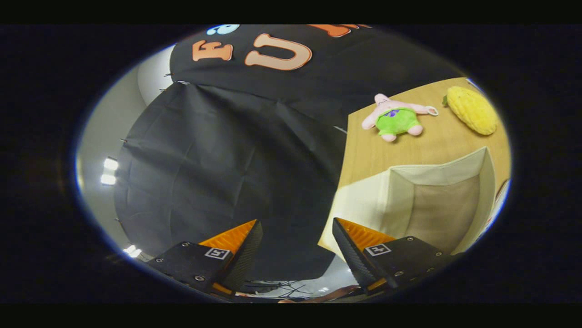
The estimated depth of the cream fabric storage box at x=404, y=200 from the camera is 0.243 meters.
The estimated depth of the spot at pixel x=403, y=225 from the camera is 0.240 meters.
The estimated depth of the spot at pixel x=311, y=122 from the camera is 1.004 meters.
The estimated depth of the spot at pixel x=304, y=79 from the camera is 0.620 meters.
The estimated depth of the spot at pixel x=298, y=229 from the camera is 1.007 meters.
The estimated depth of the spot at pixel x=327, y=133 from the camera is 1.073 meters.
